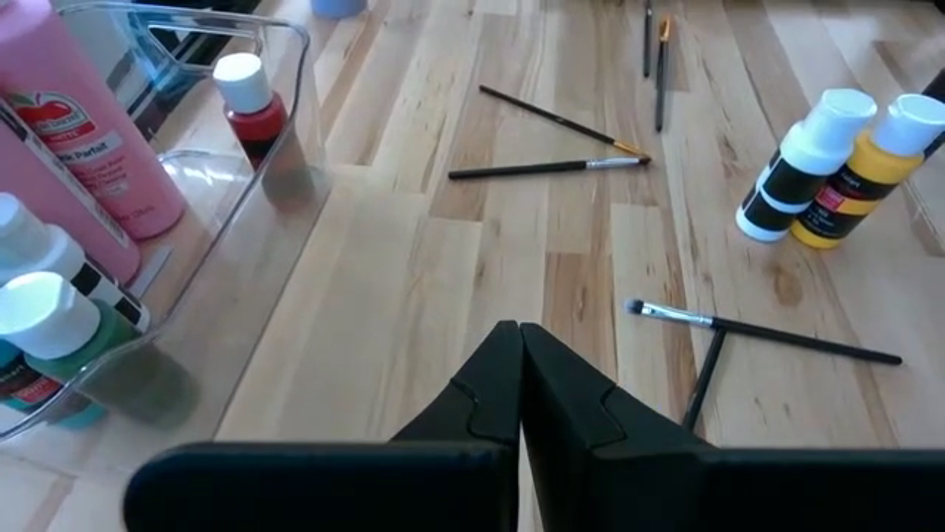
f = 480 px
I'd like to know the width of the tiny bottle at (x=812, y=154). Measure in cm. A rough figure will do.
3 cm.
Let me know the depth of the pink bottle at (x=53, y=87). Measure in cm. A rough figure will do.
23 cm.
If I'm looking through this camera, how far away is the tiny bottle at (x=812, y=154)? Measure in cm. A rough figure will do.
27 cm.
